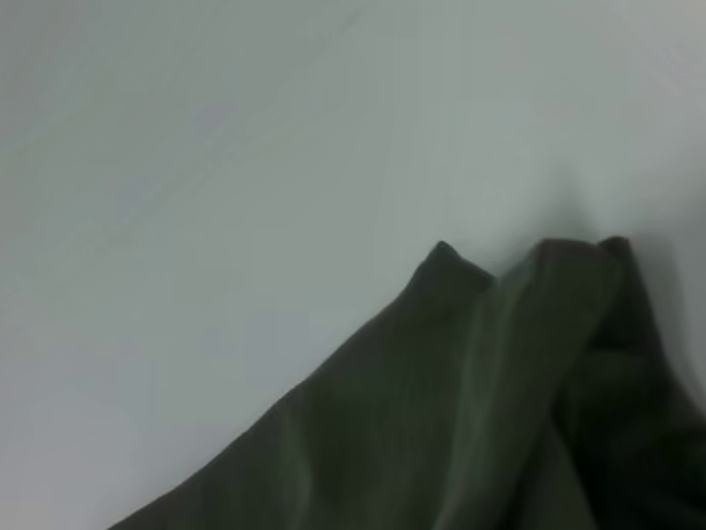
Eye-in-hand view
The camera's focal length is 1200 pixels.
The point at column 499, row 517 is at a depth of 8.6 inches.
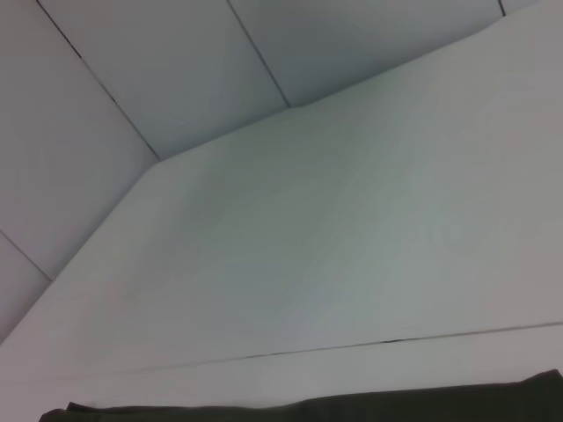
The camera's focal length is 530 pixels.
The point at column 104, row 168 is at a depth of 44.1 inches.
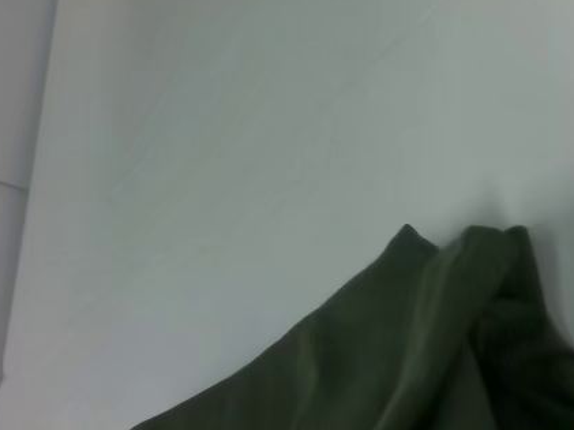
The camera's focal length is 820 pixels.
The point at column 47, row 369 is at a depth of 28.0 inches.
